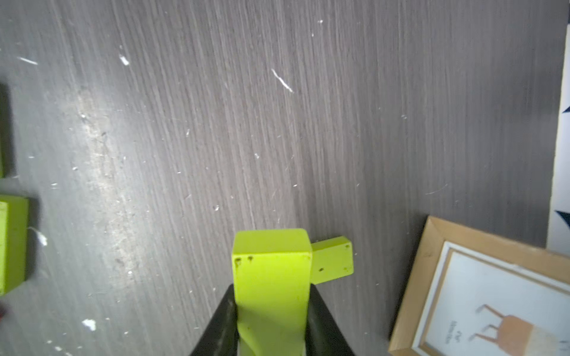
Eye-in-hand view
How far away does the tabletop at pixel (x=215, y=123) sit from the point where this was shot? Give it in cm. Answer: 15.7 centimeters
What is the distance between the camera and the spot at (x=303, y=158)? Give it in cm. Answer: 17.3 centimeters
What's the spatial distance between the spot at (x=393, y=86) and the tabletop at pixel (x=215, y=123)? Give it in cm. Answer: 16.1 centimeters
Depth of the spot at (x=428, y=282) from the viewer? Give it in cm. Answer: 18.8 centimeters
Range to the spot at (x=269, y=173)? Give it in cm. Answer: 16.9 centimeters
